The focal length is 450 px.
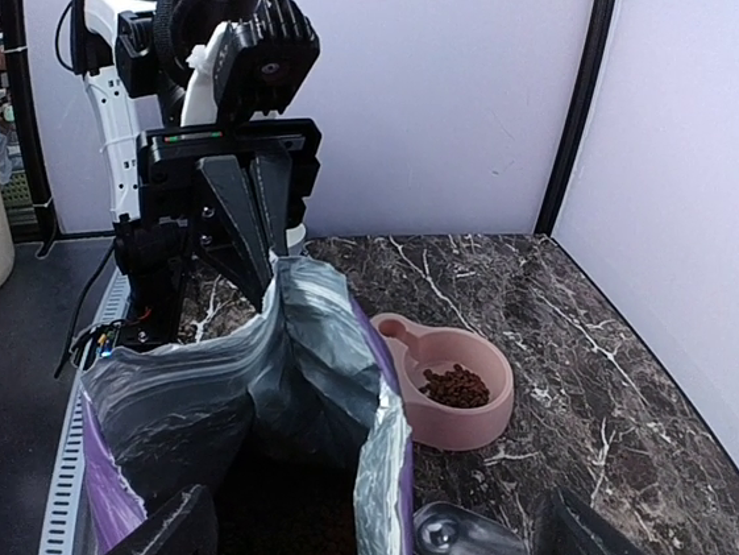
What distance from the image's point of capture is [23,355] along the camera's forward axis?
1.594 feet

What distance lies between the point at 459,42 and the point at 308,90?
27.1 centimetres

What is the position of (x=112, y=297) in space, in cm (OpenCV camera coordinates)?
(-38.5, 2.8, 60.3)

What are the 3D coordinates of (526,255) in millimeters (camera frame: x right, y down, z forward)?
(299, -43, 827)

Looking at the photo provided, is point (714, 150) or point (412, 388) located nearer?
point (412, 388)

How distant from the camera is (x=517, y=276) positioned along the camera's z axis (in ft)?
2.51

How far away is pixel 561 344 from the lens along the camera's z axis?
62.8 cm

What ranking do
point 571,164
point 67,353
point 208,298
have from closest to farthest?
point 67,353, point 208,298, point 571,164

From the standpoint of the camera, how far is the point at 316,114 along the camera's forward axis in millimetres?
724

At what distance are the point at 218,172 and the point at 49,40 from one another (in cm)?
64.5

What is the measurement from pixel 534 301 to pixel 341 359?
0.60 m

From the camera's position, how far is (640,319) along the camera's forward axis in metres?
0.68

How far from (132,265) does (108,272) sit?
0.594 ft

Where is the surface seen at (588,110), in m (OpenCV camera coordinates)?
(0.436, -0.336, 0.790)

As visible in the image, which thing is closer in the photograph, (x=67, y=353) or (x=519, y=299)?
(x=67, y=353)

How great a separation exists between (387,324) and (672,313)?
0.47 meters

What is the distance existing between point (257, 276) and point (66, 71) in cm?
67.1

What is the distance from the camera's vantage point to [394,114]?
75.4 cm

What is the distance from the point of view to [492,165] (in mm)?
855

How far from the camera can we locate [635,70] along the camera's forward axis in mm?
649

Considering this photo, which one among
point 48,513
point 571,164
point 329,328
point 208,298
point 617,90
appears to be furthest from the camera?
point 571,164

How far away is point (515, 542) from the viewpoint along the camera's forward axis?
12.82 inches

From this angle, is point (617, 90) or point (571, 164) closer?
point (617, 90)
